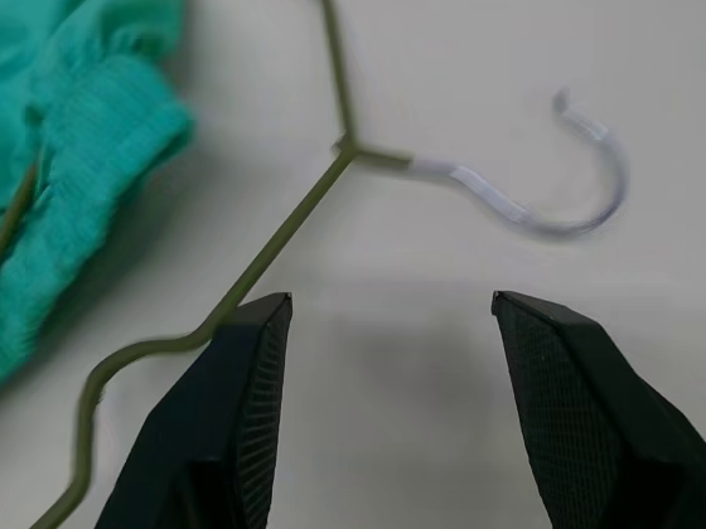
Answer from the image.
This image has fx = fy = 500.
does the camera sit more than 0.05 m from the surface at (141, 174)
Return a boolean.
Answer:
true
does the camera sit more than 0.1 m from the surface at (565, 321)
Return a boolean.
Answer:
false
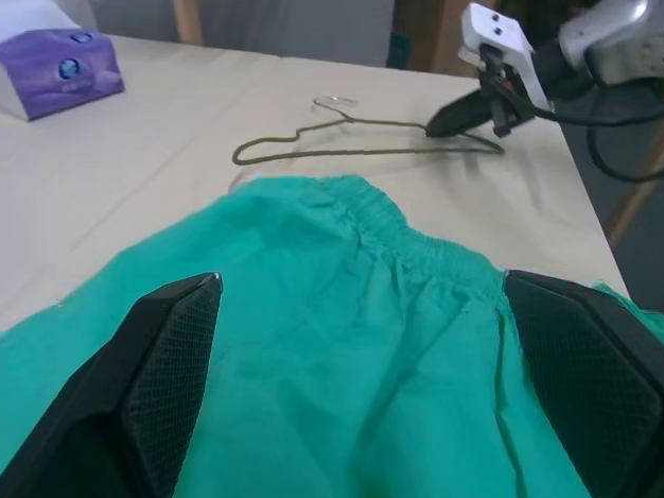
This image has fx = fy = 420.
does the camera sit more than 0.2 m from the surface at (112, 195)
Return a boolean.
Answer:
true
does the camera sit more than 0.028 m from the surface at (618, 362)
Return a boolean.
Answer:
true
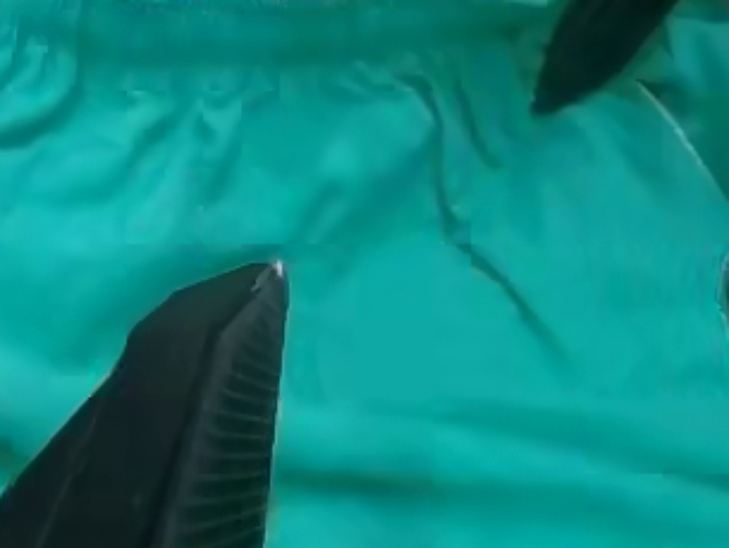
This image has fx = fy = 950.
does the camera sit more than 0.6 m from the surface at (51, 87)
Return a boolean.
Answer:
false
does the camera sit more than 0.62 m from the surface at (711, 242)
Return a boolean.
Answer:
false
